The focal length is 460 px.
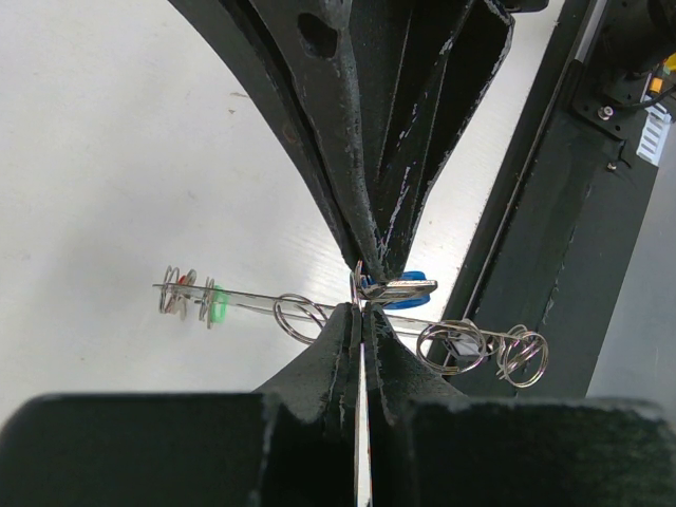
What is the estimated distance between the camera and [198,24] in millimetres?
95

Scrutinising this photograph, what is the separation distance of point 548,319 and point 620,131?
0.210m

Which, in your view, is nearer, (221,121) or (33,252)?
(33,252)

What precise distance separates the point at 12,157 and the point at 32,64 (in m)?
0.075

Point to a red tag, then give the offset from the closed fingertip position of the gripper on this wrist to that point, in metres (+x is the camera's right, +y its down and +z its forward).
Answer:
(186, 280), offset (-0.121, 0.001, 0.201)

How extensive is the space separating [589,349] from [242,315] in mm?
307

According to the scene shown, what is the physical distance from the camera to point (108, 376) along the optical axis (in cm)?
33.3

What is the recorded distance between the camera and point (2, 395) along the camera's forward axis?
12.63 inches

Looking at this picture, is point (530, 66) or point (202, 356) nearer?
point (202, 356)

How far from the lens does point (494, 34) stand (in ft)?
0.365

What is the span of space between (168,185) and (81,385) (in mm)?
155

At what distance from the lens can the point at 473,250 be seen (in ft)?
1.313

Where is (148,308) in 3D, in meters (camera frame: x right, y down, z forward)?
(-0.138, 0.041, 0.344)

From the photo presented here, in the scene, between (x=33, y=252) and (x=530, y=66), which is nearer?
(x=33, y=252)

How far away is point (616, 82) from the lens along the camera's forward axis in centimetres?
44.4

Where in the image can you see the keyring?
(252, 305)

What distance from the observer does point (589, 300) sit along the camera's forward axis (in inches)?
16.05

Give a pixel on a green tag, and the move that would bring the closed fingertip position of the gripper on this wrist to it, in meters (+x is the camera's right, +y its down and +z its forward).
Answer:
[220,305], offset (-0.097, 0.020, 0.204)

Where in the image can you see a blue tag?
[396, 289]

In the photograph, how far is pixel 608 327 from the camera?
407 millimetres

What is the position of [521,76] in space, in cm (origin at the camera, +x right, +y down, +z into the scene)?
(18.0, -17.3, 43.7)
